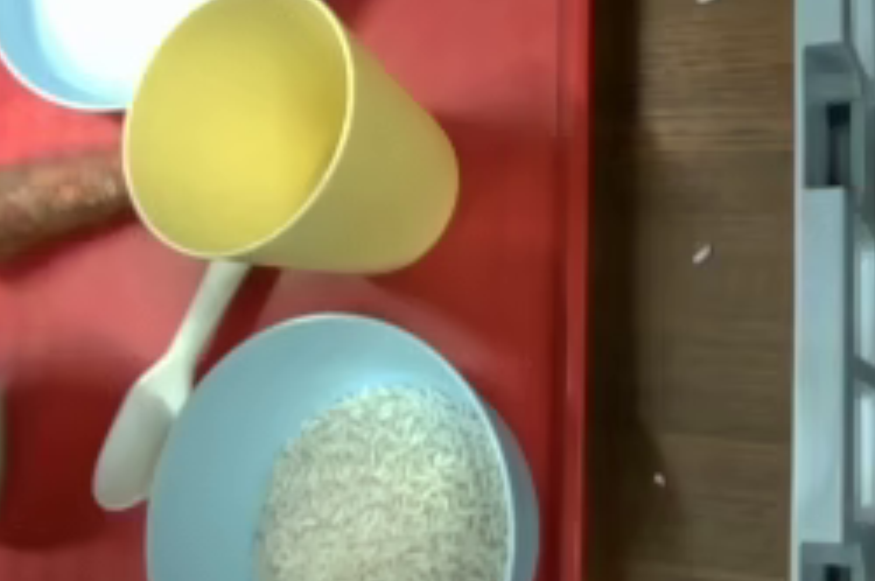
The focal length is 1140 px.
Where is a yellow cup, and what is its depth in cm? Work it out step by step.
Position in the image: (292, 162)
Endpoints: (166, 40), (381, 271)
Span in pixels = √((381 - 166)² + (271 - 40)²) = 316 px
Actual span ≈ 9.1 cm
Depth = focal length × actual span / span in pixels = 1140 × 9.1 / 316 = 32.8 cm
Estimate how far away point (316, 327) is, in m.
0.324
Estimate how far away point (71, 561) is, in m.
0.405
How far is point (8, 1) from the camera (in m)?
0.463
